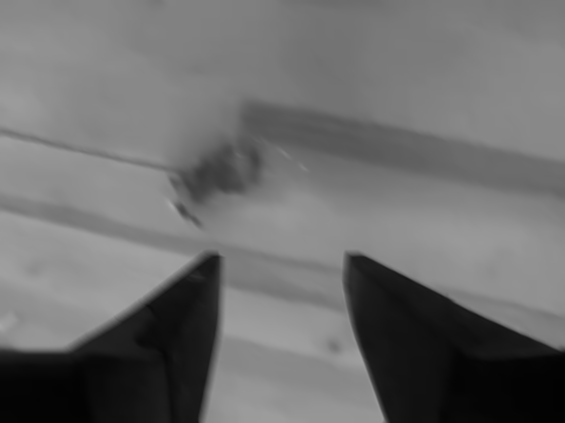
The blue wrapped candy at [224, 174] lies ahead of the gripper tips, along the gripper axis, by 89 millimeters.
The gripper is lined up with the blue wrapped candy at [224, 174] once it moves 27 millimeters to the left and 4 millimeters up.
